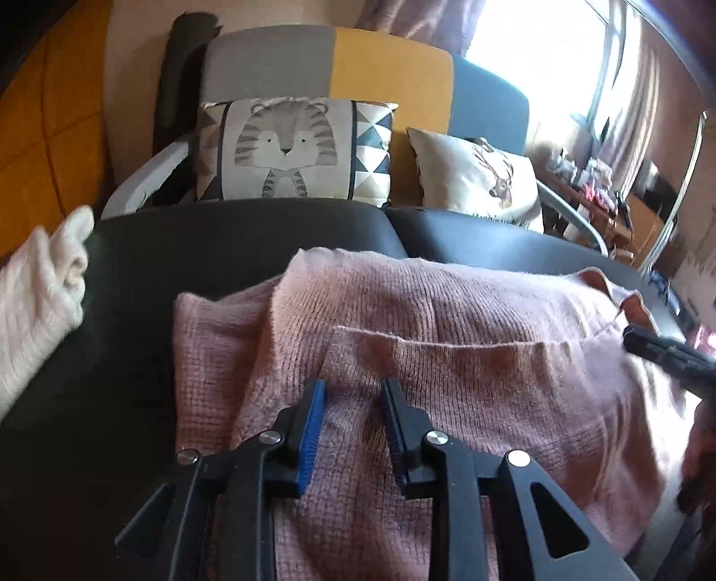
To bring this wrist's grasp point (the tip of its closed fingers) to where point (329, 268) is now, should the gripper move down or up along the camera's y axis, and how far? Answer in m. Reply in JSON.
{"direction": "up", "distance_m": 0.061}

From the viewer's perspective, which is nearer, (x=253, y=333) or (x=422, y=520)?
(x=422, y=520)

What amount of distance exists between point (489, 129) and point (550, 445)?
99.7cm

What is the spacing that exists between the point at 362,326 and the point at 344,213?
0.188 meters

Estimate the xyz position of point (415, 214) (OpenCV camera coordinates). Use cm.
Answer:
(7.5, -11.7, 30.9)

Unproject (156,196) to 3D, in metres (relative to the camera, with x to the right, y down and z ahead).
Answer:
(-0.616, -0.365, 0.651)

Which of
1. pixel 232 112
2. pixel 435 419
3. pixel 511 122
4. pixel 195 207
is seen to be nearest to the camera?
pixel 435 419

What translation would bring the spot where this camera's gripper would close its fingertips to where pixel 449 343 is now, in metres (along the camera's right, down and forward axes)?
(0.049, -0.019, 0.002)

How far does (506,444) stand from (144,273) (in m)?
0.282

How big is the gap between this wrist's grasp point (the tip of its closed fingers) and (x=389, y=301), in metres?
0.048

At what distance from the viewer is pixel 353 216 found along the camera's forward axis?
28.4 cm

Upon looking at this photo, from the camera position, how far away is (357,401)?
0.368ft

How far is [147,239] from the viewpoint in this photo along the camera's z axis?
21.7 cm

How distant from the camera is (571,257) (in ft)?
1.163

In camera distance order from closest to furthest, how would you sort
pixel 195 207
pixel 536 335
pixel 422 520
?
pixel 422 520
pixel 536 335
pixel 195 207

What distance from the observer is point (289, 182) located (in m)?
0.589

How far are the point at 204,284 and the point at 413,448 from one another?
18.9 cm

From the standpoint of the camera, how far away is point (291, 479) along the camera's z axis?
0.063m

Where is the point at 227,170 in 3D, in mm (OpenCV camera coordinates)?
(-296, -338, 542)

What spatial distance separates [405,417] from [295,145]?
0.654 m

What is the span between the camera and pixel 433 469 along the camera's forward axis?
67 millimetres

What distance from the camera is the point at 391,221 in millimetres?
298

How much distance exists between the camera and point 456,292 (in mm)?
154

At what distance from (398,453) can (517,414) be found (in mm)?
76

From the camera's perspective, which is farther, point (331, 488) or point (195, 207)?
point (195, 207)

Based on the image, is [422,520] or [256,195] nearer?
[422,520]

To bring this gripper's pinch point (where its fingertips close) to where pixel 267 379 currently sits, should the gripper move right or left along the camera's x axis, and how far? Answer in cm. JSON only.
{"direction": "left", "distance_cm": 3.6}
